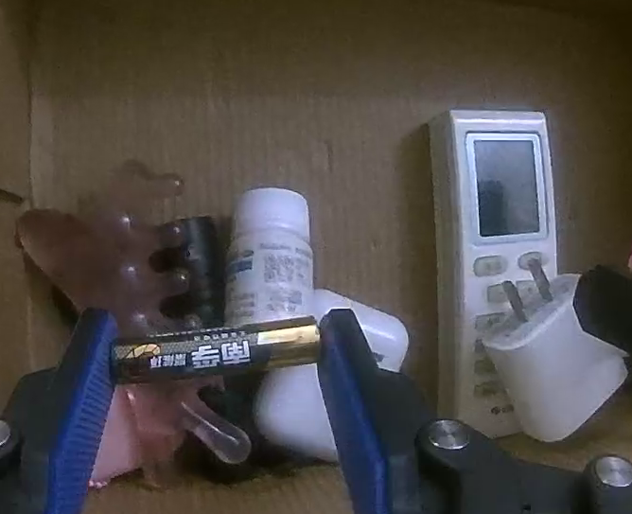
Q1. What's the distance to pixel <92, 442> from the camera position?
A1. 91 mm, roughly.

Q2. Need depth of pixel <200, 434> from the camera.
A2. Somewhere near 173 mm.

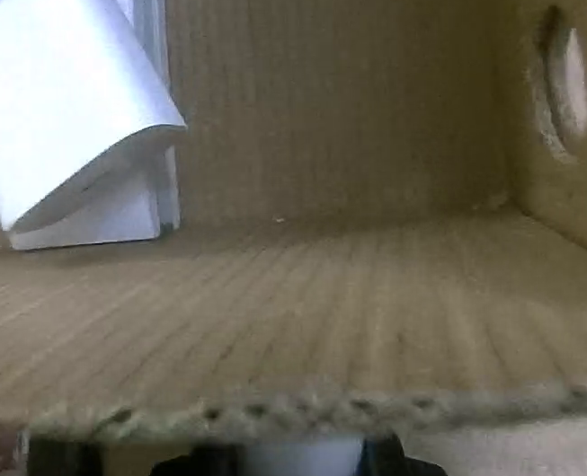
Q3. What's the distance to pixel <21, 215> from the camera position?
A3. 97 mm, roughly.

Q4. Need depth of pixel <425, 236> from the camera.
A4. Somewhere near 97 mm.

